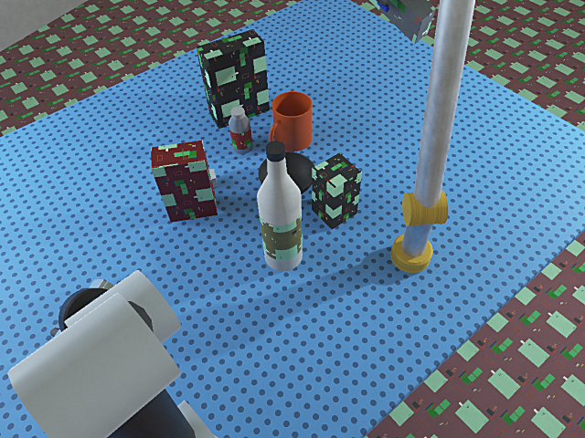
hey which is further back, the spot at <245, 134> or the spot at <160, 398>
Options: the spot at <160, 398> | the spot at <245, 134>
the spot at <245, 134>
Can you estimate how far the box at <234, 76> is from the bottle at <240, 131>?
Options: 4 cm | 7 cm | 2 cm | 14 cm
14 cm
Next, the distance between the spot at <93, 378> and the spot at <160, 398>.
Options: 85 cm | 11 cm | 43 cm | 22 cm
11 cm
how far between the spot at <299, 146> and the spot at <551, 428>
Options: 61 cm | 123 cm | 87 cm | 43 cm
123 cm
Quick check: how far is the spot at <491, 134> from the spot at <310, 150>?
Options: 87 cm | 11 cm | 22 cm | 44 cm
44 cm
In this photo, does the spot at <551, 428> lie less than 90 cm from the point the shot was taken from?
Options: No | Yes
No
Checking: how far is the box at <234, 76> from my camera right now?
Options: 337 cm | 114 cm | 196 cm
114 cm
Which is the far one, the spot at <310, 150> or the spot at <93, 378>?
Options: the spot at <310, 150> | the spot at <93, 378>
the spot at <310, 150>
